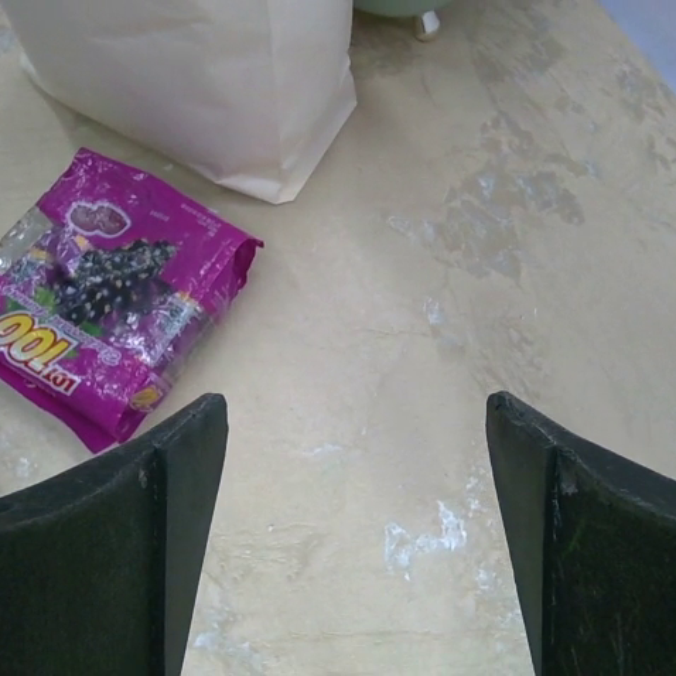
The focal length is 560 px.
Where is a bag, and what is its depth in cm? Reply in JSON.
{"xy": [235, 85], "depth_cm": 32.5}
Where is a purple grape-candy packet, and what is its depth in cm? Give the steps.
Position in the image: (88, 309)
Opposite edges: (22, 394), (169, 187)
Apparent size = √((169 - 22)² + (394 - 187)²) = 254 px
True size ≈ 16.1 cm
Distance = focal length × true size / apparent size = 560 × 16.1 / 254 = 35.5 cm
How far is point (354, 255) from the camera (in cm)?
44.0
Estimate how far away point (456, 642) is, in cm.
35.2
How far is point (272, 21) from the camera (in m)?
0.29
